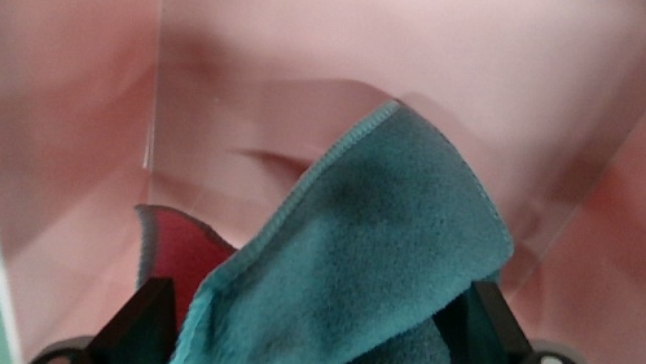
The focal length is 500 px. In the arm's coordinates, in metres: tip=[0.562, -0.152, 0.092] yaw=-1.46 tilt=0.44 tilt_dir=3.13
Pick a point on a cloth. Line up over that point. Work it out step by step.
Cloth: pixel (357, 276)
Going straight down, the gripper lands at: (327, 292)
Gap right in the picture ≈ 0.010 m
Gap up in the picture ≈ 0.011 m
Picture right, in the arm's axes = (cos(yaw), sin(yaw)) = (cos(-1.46), sin(-1.46)) = (0.111, -0.994)
Picture up, in the arm's axes = (-sin(yaw), cos(yaw)) = (0.994, 0.111)
Move = gap right · picture right + gap up · picture up = 0.010 · (0.111, -0.994) + 0.011 · (0.994, 0.111) = (0.012, -0.009) m
Goal = tip + move = (0.562, -0.152) + (0.012, -0.009) = (0.574, -0.161) m
Distance to move = √(0.012² + (-0.009)²) = 0.015 m
Lined up before moving (within 0.02 m)? 0.015 < 0.02, so yes
